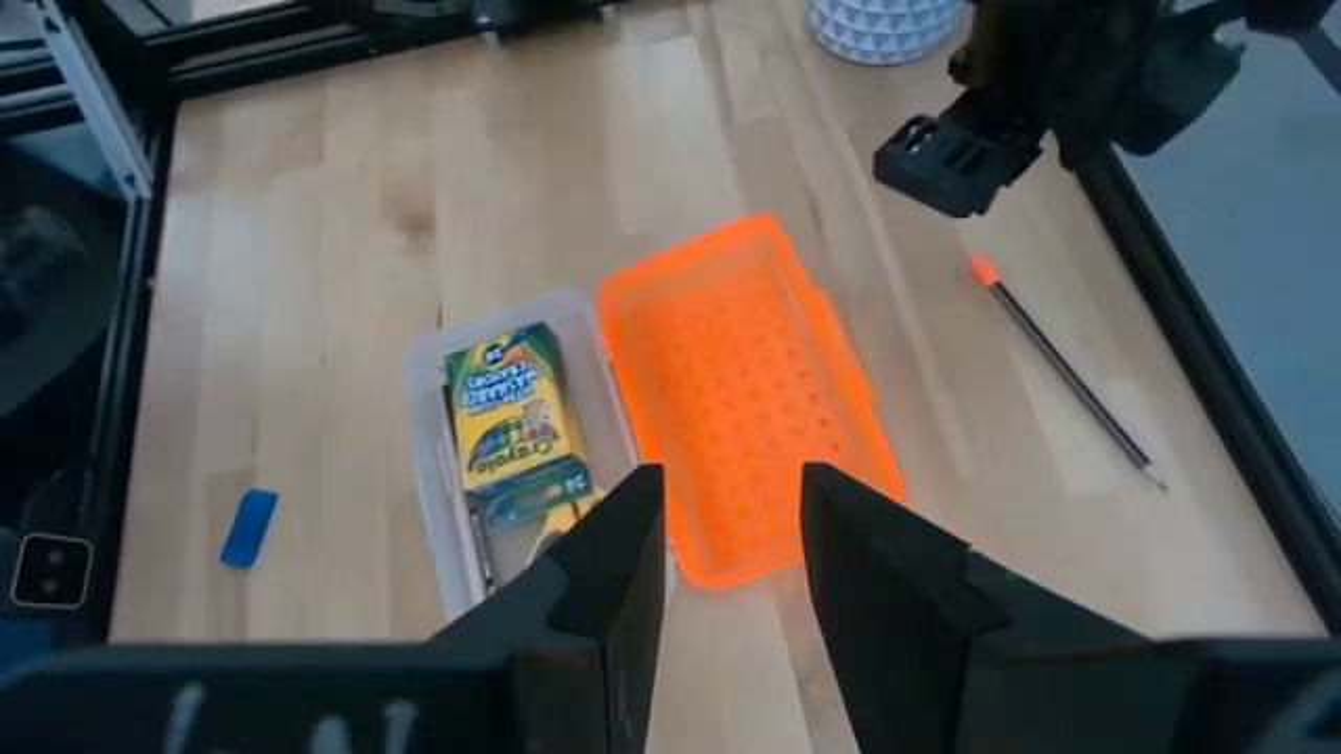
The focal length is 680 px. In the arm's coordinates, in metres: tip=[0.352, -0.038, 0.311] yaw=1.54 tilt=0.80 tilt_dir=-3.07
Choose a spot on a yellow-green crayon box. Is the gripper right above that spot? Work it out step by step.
Yellow-green crayon box: pixel (503, 419)
Going straight down, the gripper lands at: (746, 636)
Offset right in the image ≈ -0.143 m
Offset up in the image ≈ 0.124 m
Image right, in the arm's axes = (cos(yaw), sin(yaw)) = (cos(1.54), sin(1.54)) = (0.031, 1.000)
Image up, in the arm's axes = (-sin(yaw), cos(yaw)) = (-1.000, 0.031)
Move = offset right · image right + offset up · image up = -0.143 · (0.031, 1.000) + 0.124 · (-1.000, 0.031) = (-0.128, -0.139) m
Target = tip + move = (0.352, -0.038) + (-0.128, -0.139) = (0.224, -0.177) m
Distance to move = √((-0.128)² + (-0.139)²) = 0.189 m
Lined up (within 0.02 m)? 0.189 ≥ 0.02, so no
